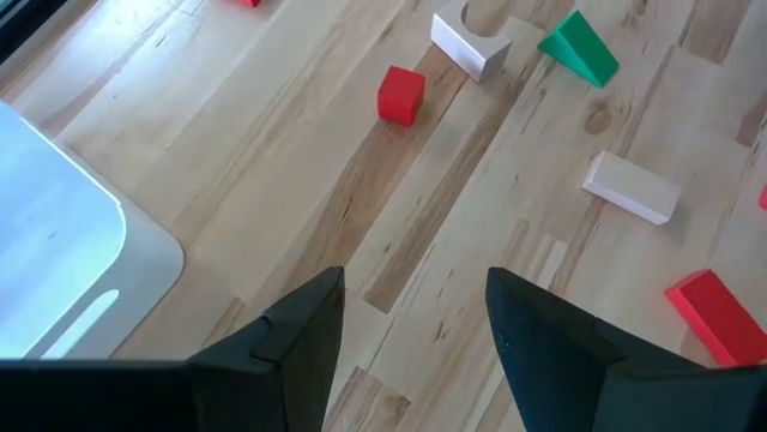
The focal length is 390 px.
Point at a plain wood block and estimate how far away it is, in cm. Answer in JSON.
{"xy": [618, 181], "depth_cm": 28.3}
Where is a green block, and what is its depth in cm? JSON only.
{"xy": [573, 43], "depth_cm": 31.3}
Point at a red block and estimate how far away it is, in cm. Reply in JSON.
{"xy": [725, 328], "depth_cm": 25.1}
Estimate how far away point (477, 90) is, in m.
0.324
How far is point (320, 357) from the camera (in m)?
0.077
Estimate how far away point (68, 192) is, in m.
0.303
